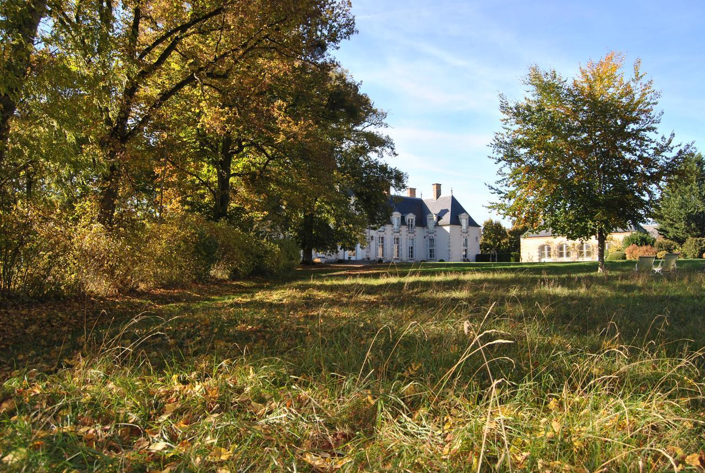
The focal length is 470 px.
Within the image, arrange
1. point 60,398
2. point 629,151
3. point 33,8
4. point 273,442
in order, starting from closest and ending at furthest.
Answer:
point 273,442 → point 60,398 → point 33,8 → point 629,151

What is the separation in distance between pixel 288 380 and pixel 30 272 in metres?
7.11

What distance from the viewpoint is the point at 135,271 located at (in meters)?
10.2

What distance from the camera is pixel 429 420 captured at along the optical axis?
2855 mm

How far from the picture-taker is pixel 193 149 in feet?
51.4

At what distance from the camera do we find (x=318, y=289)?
1045cm

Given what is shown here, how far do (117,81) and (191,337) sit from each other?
19.2 feet

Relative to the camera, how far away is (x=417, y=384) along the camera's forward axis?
328 cm

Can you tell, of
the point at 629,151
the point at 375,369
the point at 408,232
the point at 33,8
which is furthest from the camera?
the point at 408,232

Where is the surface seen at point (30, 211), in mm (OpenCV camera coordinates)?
(-5588, -439, 8164)

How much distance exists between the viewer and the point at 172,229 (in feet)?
38.2

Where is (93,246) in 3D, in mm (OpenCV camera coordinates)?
(-4978, 201, 9070)

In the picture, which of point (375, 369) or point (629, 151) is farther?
point (629, 151)

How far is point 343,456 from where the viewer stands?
2551 mm

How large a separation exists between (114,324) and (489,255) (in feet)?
151

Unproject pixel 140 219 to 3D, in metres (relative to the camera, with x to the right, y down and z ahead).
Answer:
(-5.01, -0.39, 11.16)

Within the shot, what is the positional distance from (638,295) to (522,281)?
2.79 metres

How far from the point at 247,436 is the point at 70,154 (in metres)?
6.48

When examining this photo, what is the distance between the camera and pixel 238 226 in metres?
17.0

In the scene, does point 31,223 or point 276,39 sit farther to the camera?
point 276,39

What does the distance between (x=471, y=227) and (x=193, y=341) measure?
167ft

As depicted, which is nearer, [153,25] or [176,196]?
[153,25]

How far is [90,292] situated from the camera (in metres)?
9.47
